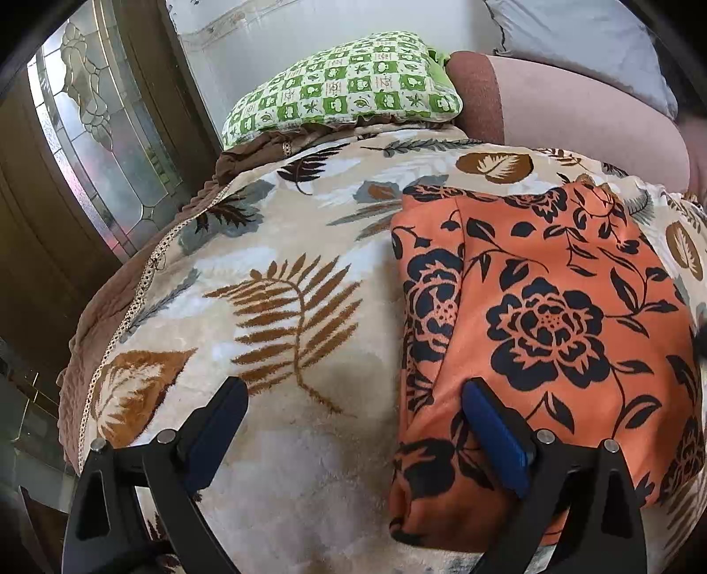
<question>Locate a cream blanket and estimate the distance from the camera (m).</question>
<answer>[309, 247], 0.271 m</answer>
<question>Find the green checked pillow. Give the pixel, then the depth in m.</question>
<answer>[349, 88], 0.385 m</answer>
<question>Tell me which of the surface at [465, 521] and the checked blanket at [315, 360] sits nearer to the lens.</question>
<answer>This image doesn't seem to have a checked blanket in it.</answer>
